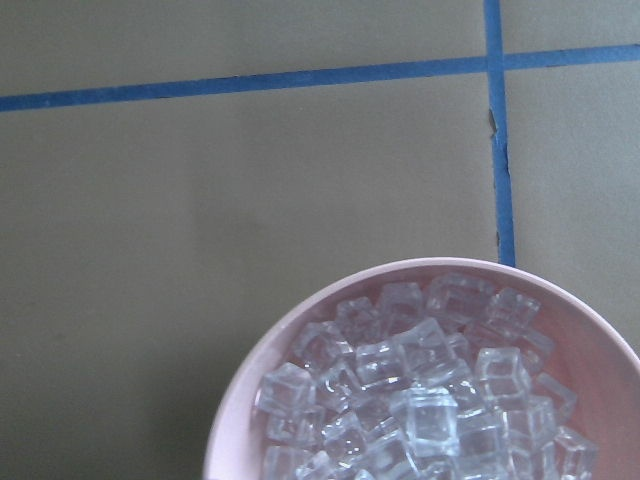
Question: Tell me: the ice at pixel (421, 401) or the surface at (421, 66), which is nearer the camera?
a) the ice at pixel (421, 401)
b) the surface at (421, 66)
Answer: a) the ice at pixel (421, 401)

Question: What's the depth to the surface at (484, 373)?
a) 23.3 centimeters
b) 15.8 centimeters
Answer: a) 23.3 centimeters

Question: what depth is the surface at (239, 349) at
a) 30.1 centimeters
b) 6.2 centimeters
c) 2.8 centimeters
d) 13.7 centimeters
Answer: a) 30.1 centimeters

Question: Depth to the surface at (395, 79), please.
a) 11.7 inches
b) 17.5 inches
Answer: a) 11.7 inches

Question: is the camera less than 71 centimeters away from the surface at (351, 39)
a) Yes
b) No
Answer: a) Yes

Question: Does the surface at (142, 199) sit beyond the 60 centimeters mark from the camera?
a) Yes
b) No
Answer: b) No

